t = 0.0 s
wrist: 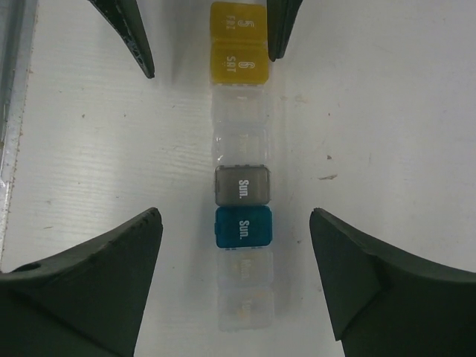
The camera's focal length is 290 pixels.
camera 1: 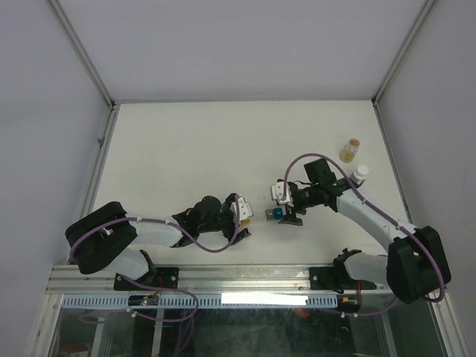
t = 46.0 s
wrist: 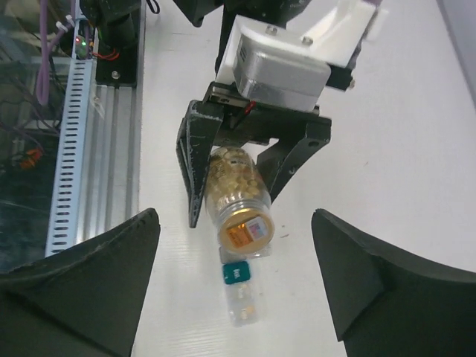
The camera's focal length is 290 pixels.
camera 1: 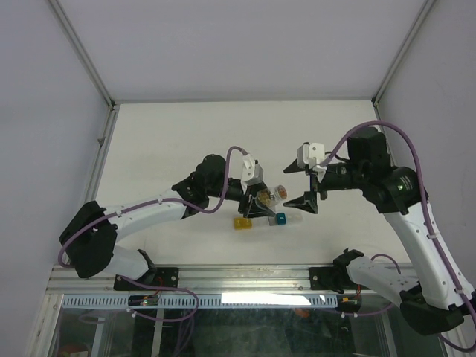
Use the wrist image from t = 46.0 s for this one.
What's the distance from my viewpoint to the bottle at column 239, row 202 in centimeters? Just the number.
19.4
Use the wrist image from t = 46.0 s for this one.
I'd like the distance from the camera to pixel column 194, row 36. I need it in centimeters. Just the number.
56.6
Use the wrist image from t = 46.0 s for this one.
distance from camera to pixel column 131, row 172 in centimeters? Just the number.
46.7
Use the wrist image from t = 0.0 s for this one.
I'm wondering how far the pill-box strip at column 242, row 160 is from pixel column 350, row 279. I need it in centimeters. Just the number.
12.4
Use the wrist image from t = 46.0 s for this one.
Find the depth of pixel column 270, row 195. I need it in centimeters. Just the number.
24.5
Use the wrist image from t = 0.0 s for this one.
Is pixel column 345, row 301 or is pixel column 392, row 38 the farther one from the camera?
pixel column 392, row 38
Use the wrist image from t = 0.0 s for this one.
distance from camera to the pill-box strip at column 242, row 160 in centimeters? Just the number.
20.6
